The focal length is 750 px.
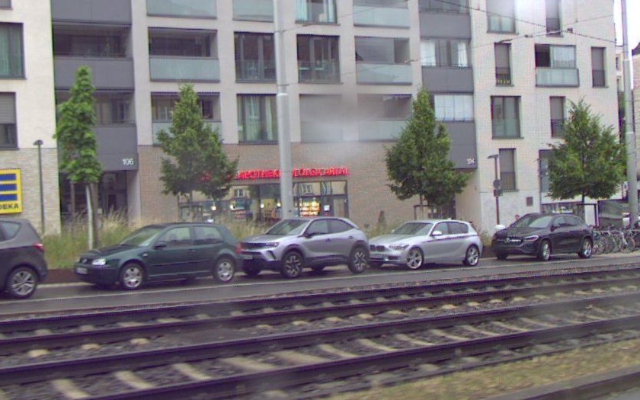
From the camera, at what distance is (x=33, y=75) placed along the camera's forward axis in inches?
1202

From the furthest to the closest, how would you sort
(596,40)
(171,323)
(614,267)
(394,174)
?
(596,40)
(394,174)
(614,267)
(171,323)

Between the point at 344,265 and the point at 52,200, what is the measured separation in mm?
15708

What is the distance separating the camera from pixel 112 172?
36527 millimetres

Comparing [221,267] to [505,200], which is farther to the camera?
[505,200]

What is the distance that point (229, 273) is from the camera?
1809 centimetres

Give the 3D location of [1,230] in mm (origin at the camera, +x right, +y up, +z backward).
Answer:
(-6348, -591, -14246)

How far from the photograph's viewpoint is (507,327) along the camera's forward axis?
10.5m

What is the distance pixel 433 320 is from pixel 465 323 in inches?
15.7

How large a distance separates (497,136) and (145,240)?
103ft

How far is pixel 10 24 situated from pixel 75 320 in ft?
79.0

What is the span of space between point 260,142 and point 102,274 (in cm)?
2092

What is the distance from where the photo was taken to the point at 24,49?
30.3 m

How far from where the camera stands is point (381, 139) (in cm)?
3235

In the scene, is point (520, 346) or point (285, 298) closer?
point (520, 346)

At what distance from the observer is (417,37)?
42.0 meters

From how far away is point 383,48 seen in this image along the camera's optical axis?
4276 centimetres

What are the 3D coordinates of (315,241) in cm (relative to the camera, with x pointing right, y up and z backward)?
(-17, -106, -2015)

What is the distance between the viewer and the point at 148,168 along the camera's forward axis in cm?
3334

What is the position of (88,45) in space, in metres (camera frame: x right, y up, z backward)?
(-10.86, 6.98, -33.93)

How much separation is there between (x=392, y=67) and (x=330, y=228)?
21.7 meters

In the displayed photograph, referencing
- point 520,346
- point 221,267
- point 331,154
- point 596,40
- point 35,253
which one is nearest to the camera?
point 520,346
